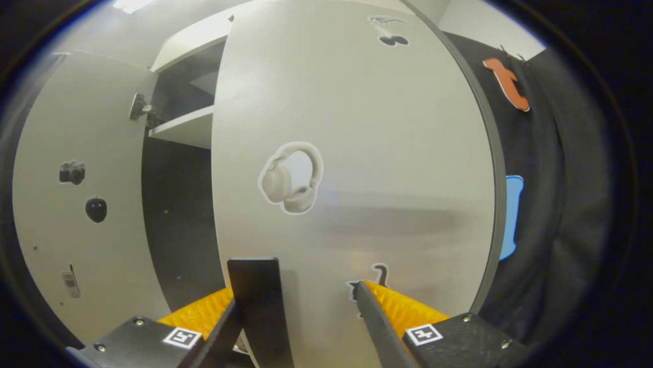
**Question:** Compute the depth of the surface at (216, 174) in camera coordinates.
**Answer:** 0.148 meters

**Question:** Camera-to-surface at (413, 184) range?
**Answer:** 0.143 meters

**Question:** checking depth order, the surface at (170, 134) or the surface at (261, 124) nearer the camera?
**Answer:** the surface at (261, 124)

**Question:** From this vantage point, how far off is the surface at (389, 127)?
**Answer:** 0.147 meters

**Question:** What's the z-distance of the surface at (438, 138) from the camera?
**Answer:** 0.145 meters

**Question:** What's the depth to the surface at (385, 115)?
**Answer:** 0.148 meters

